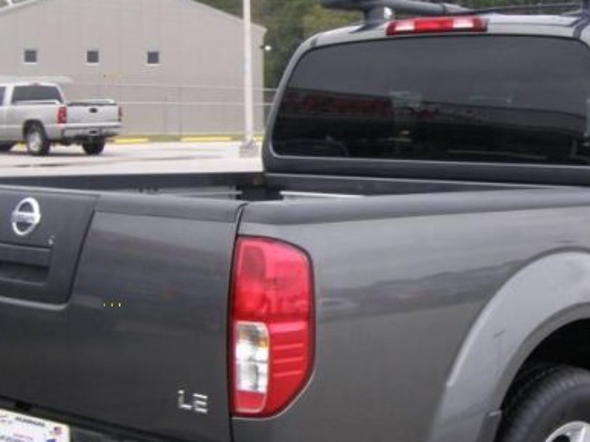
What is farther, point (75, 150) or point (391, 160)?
point (75, 150)

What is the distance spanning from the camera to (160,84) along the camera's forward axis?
171ft

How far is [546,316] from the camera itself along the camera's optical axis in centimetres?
316

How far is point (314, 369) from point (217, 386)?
0.78ft

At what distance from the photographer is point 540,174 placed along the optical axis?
402 cm

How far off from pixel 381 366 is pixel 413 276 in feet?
0.81

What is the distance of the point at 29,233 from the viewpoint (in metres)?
3.17

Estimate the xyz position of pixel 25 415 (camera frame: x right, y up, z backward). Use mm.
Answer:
(-751, -544, -3247)

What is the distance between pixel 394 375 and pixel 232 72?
52.9 meters

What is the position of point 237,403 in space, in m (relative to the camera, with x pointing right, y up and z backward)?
(-0.14, -0.43, -2.70)

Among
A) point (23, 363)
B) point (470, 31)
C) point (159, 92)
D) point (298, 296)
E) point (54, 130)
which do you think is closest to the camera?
point (298, 296)

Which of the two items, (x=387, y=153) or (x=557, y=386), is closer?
(x=557, y=386)

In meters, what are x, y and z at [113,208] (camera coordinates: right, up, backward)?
(-0.47, 0.03, -2.99)

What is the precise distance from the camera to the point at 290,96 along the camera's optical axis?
16.3 ft

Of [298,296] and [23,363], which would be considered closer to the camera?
[298,296]

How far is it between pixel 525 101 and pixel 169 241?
1.76 meters

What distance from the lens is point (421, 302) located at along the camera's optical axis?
9.44ft

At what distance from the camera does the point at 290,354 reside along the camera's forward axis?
266cm

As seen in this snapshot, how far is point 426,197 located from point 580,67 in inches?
48.3

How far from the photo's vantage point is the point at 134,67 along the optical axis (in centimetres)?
5272

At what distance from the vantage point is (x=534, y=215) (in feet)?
10.6

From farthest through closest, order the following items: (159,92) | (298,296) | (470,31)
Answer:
(159,92), (470,31), (298,296)

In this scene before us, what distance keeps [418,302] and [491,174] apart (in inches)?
55.7
